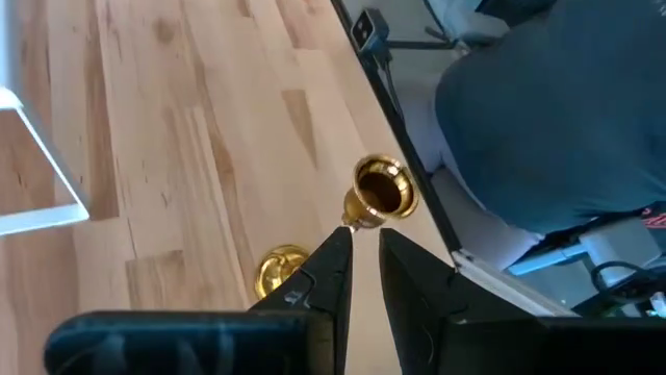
(1) Now determine: pixel (x=621, y=251) or pixel (x=96, y=59), which is farther from the camera? Return JSON.
Solution: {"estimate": "pixel (x=621, y=251)"}
(2) How much more distant from the viewpoint is pixel (x=494, y=207) than pixel (x=250, y=98) (centimeters)? Return JSON.
Solution: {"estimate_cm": 32}
(3) Please tell me the depth of pixel (x=354, y=319) as seen from the camera. Use centimeters. Return JSON.
Solution: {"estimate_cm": 32}
(4) How far into the scene is pixel (x=168, y=272), counting from the camera (centimeters)? Return JSON.
Solution: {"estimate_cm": 28}
(5) I'd like the distance from the camera to pixel (x=70, y=268). Use centimeters. Return JSON.
Solution: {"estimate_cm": 26}
(6) Could you work out the distance between pixel (x=250, y=98) and pixel (x=96, y=59) (centimeters)? Return JSON.
Solution: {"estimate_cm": 16}
